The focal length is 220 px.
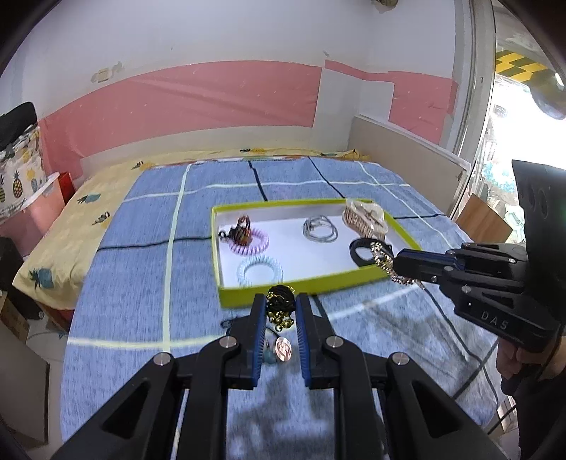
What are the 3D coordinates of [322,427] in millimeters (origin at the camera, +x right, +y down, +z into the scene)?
(34, 148, 125)

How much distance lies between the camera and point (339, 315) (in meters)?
0.216

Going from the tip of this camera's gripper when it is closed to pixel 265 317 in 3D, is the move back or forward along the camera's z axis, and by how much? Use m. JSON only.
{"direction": "back", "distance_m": 0.027}

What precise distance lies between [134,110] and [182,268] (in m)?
1.389

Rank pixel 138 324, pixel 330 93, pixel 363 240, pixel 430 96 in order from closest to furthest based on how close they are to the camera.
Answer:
pixel 138 324, pixel 363 240, pixel 430 96, pixel 330 93

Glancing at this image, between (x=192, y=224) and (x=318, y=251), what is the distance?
0.193 m

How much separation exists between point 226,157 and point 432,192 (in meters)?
1.201

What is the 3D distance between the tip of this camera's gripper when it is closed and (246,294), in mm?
79

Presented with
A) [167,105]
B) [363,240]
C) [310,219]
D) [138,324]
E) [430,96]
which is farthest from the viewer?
[167,105]

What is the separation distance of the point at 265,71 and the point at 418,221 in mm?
1278

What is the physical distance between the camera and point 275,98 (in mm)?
1183

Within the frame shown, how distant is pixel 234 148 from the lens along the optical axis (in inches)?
52.75

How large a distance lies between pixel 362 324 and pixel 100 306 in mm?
297

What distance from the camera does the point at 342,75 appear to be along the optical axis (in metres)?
1.135

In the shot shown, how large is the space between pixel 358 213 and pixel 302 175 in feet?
0.717

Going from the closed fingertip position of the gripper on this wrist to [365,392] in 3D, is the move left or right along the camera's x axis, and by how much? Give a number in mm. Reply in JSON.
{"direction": "right", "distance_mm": 26}

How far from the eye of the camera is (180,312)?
0.661 feet

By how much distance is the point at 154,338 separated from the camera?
17.3 centimetres

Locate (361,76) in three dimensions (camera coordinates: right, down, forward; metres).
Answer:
(0.592, -1.208, 1.154)

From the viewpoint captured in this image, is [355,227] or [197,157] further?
[197,157]

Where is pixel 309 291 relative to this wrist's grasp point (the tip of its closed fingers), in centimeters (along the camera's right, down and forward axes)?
(3.1, 1.7, 9.5)

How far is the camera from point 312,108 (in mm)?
1275

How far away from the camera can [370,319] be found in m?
0.214

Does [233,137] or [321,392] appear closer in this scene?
[321,392]

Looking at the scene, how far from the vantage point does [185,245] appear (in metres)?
0.278

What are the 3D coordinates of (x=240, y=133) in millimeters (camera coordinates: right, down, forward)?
(-258, -721, 1286)
